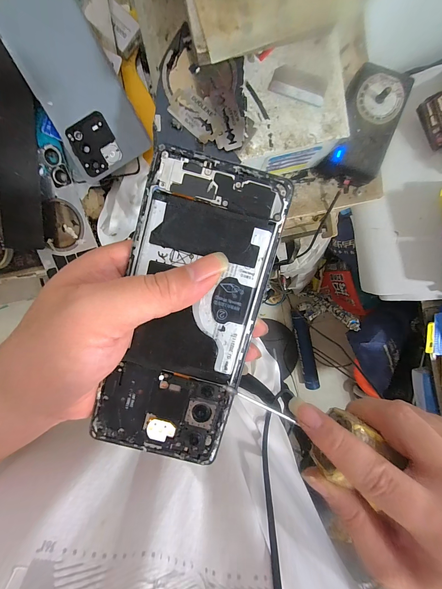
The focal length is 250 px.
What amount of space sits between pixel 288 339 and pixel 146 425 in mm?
1241

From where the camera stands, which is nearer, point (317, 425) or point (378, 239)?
point (317, 425)

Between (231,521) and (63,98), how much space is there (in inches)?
14.89

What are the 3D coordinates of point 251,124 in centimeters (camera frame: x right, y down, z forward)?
(2.2, -12.4, 18.1)

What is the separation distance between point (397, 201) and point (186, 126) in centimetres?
75.0

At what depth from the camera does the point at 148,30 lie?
6.91 inches

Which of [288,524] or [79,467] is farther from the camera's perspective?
[288,524]

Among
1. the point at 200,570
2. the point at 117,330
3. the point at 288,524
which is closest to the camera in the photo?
the point at 117,330

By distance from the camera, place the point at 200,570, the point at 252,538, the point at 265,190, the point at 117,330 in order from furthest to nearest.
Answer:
the point at 252,538 → the point at 200,570 → the point at 265,190 → the point at 117,330

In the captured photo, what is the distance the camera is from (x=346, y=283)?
0.991m

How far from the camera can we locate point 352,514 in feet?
0.488

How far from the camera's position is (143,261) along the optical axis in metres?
0.130

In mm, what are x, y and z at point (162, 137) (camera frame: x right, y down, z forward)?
(-43, -115, 182)

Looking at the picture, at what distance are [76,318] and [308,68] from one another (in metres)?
0.221

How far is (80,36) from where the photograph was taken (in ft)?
0.706

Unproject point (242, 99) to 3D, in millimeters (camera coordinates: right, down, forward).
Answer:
(16, -141, 180)

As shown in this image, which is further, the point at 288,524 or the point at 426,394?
the point at 426,394

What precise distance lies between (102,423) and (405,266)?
0.855 metres

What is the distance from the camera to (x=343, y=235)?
843 millimetres

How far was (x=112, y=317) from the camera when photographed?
102 mm

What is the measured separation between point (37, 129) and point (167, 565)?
14.07 inches

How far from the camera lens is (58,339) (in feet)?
0.316

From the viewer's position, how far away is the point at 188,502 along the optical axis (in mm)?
176
